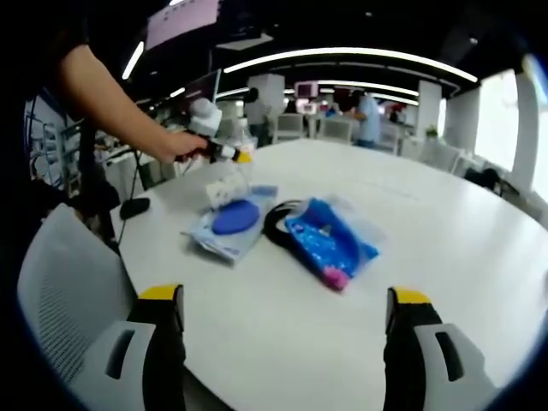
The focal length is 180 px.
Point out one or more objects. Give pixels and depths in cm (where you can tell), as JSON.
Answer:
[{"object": "white-and-blue pouch", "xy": [229, 247], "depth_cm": 26.3}, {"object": "grey chair", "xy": [68, 291]}, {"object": "blue packet", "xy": [330, 244], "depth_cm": 24.3}, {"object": "black cable coil", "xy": [275, 225]}]

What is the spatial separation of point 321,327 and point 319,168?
529 mm

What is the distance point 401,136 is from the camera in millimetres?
2391

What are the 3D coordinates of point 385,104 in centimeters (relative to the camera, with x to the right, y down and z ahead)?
(321.6, -321.9, 428.3)

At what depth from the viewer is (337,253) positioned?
0.23 metres

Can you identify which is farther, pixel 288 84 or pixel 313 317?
pixel 288 84

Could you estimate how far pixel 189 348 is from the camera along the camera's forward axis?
0.13 meters

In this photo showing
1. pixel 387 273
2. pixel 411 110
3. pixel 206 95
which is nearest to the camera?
pixel 387 273

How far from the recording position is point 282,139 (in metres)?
2.92

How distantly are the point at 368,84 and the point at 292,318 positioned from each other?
6.24 metres

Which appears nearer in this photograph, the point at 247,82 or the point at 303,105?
the point at 303,105

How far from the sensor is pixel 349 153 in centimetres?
83.6

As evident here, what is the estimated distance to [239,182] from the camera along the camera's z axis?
338 mm

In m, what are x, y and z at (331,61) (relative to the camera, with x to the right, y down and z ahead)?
(1.412, -4.185, 3.747)

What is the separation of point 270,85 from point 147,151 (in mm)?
5676

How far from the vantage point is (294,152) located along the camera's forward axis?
0.81m

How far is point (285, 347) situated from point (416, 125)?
6.02 meters

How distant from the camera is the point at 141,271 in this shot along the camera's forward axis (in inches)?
8.39
